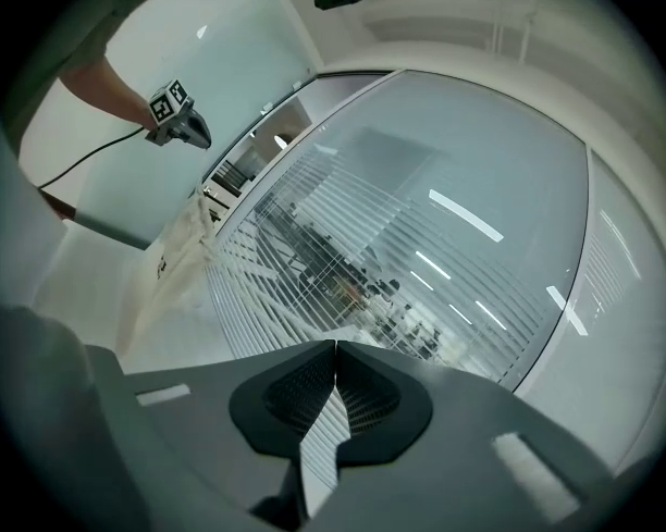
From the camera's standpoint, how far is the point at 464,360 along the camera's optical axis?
0.265m

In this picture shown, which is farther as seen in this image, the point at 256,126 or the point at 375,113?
the point at 256,126

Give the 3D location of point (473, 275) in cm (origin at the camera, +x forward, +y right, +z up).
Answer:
(30.1, 31.8, -2.3)

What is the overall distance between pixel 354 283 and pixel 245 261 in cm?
44.5

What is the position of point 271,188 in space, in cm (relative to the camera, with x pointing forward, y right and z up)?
(68.3, -28.1, 34.9)

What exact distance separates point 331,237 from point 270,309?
295 millimetres

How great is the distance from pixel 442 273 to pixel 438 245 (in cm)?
7.1

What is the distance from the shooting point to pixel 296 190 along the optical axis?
0.603 metres

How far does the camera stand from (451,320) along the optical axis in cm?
30.2

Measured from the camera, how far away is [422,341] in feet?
1.038

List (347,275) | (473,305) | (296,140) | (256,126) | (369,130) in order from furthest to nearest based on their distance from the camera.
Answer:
(256,126)
(296,140)
(369,130)
(347,275)
(473,305)

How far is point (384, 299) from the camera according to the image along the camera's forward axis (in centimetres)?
37.8

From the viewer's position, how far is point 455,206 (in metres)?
0.352

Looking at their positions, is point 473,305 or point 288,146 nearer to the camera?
point 473,305

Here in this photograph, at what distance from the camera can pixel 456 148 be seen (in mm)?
376

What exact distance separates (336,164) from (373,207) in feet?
0.821

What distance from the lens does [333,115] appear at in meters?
0.626

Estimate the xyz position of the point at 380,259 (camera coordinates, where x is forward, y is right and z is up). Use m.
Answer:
(0.408, 0.121, 0.017)

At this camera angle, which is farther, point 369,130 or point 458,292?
point 369,130

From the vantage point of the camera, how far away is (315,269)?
481 mm

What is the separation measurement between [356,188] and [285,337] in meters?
0.504

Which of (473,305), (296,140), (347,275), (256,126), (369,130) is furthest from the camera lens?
(256,126)

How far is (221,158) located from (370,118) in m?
1.314
